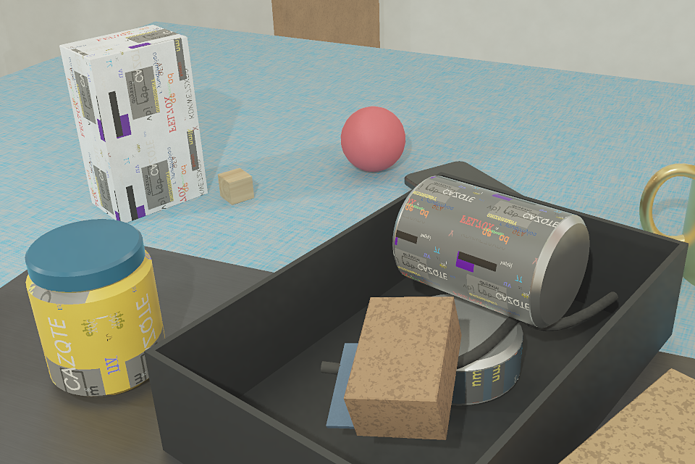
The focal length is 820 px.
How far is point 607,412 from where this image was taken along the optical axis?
51.4cm

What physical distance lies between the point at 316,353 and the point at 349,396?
15.8 cm

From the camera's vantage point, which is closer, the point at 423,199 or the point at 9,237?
the point at 423,199

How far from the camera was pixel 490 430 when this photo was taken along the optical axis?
50.4cm

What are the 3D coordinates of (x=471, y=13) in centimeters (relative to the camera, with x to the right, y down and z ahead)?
(43.2, -75.9, 285.4)

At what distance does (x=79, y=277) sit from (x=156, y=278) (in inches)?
7.08

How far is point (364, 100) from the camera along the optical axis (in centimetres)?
104.6

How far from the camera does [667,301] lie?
55.1 centimetres

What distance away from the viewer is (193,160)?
2.613ft

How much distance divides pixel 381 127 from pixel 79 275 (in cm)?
38.9

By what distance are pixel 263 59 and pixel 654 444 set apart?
931 mm

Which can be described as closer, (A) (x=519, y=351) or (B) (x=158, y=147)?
(A) (x=519, y=351)

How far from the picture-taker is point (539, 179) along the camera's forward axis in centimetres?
82.2

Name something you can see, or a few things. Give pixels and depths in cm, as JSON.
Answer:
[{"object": "block", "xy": [236, 185], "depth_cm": 79.1}]

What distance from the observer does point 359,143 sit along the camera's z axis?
0.814 meters

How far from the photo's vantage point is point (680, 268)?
553mm

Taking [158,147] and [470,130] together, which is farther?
[470,130]

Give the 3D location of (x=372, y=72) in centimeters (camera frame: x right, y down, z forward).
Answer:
(3.5, -22.1, 114.4)
